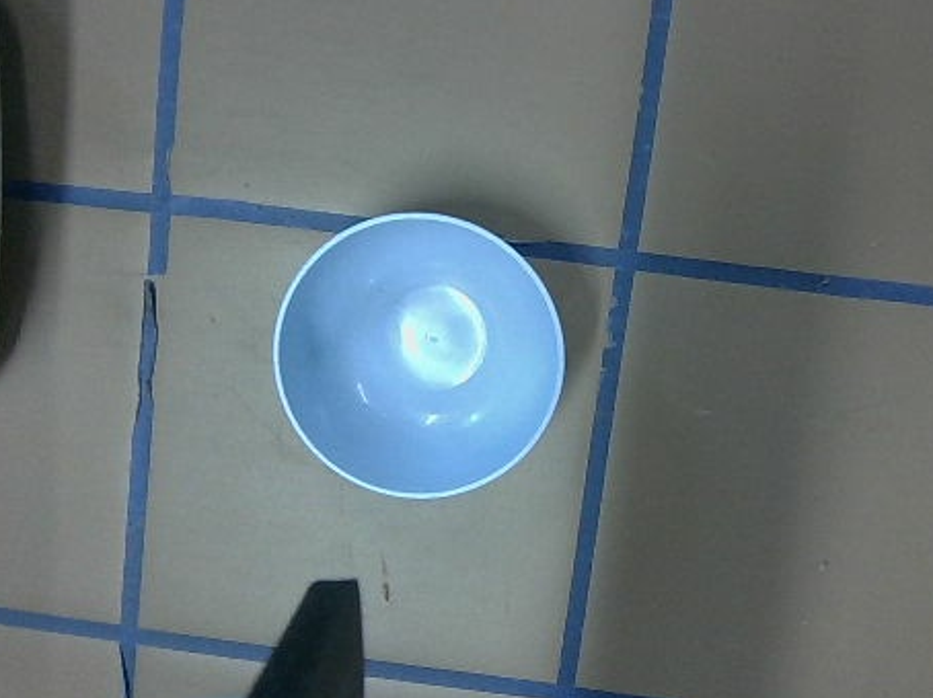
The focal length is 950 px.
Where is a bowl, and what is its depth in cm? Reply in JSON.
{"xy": [418, 335], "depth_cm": 48.7}
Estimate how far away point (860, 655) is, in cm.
50.9
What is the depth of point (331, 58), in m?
0.475
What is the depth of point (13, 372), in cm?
50.5
